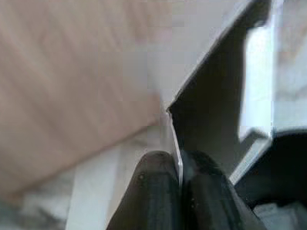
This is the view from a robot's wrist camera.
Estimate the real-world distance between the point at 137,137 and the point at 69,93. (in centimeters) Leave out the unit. 31.0
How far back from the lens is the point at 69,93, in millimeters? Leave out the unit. 579
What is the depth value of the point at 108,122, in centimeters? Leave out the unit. 70.6
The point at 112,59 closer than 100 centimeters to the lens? Yes
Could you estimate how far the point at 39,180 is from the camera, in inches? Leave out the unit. 31.0
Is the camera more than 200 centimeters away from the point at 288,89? No
